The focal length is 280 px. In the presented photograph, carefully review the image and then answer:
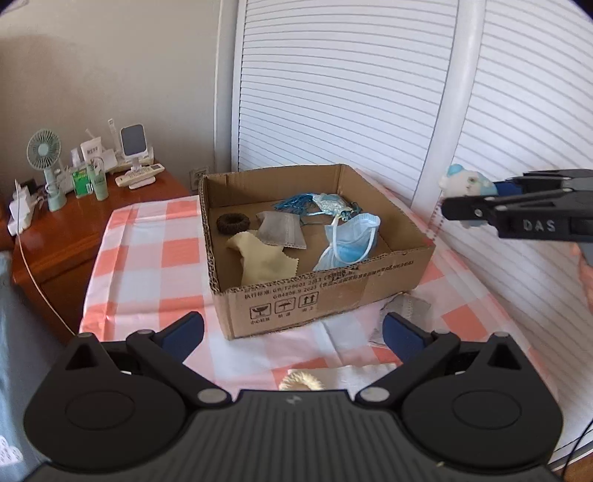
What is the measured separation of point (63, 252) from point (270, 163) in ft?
2.25

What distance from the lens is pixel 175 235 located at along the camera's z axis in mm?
395

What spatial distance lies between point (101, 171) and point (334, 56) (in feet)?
2.05

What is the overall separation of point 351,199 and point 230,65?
2.456 ft

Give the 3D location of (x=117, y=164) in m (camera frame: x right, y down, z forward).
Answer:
(-0.494, -0.240, 0.643)

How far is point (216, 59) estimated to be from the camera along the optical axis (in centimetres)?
78.6

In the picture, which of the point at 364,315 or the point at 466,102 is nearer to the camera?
the point at 364,315

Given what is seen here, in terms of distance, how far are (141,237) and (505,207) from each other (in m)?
0.44

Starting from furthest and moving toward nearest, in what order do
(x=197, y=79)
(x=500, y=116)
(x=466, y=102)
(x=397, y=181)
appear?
(x=197, y=79), (x=397, y=181), (x=466, y=102), (x=500, y=116)

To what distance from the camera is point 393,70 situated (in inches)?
18.21

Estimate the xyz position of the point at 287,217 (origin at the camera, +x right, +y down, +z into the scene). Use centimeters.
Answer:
(-0.6, -4.6, 39.4)

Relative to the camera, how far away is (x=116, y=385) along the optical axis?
0.06 m

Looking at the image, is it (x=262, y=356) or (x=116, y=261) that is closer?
(x=262, y=356)

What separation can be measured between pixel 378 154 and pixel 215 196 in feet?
1.26

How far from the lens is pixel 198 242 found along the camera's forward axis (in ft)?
1.27

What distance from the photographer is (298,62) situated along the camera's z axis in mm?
631

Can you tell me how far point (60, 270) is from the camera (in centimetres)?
42.9

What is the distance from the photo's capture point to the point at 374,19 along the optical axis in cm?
42.2

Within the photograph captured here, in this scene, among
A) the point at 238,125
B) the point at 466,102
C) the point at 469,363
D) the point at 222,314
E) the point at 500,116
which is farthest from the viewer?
the point at 238,125

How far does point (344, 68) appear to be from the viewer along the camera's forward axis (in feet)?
1.79

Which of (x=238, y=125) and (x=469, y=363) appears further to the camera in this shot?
(x=238, y=125)

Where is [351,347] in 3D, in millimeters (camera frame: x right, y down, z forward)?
(63, 105, 277)

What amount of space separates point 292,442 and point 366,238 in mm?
256
